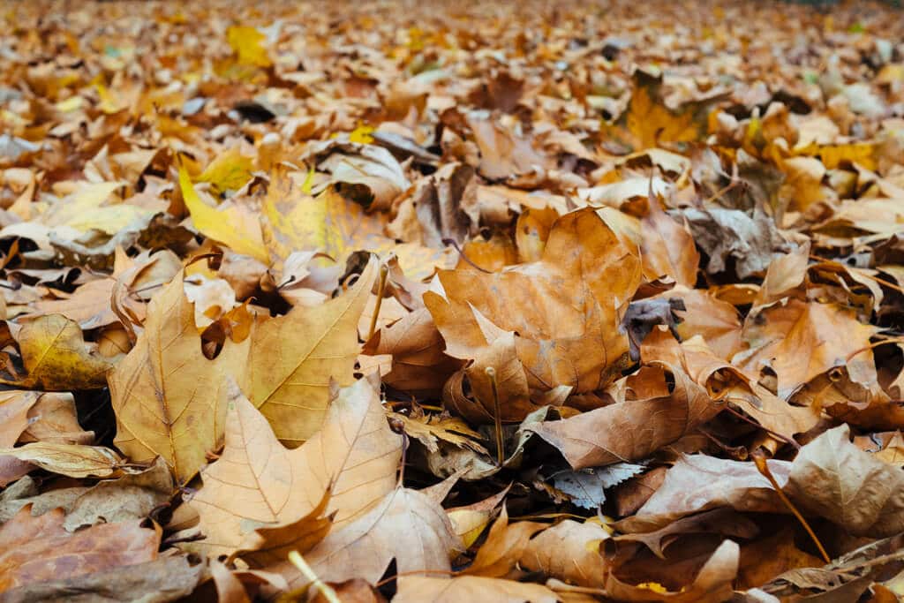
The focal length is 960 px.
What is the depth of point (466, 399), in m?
0.474
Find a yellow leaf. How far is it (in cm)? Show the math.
Pixel: (173, 388)
Edges: (177, 477), (180, 272)
Span in the image = √((180 − 177)² + (477 − 272)²) = 205 px
Actual span ≈ 9.6 cm
Depth = focal length × actual span / span in the image = 960 × 9.6 / 205 = 45.0 cm
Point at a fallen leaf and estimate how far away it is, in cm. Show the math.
Pixel: (305, 360)
Edges: (267, 419), (372, 260)
Span in the image = √((372 − 267)² + (419 − 260)²) = 191 px
Actual span ≈ 8.9 cm
Depth = focal length × actual span / span in the image = 960 × 8.9 / 191 = 44.7 cm
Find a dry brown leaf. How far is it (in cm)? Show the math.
Pixel: (549, 305)
Edges: (440, 330), (637, 283)
Span in the image = √((637 − 440)² + (330 − 283)²) = 203 px
Actual span ≈ 10.6 cm
Depth = focal length × actual span / span in the image = 960 × 10.6 / 203 = 50.1 cm
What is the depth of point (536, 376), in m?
0.480
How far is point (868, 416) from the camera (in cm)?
48.1
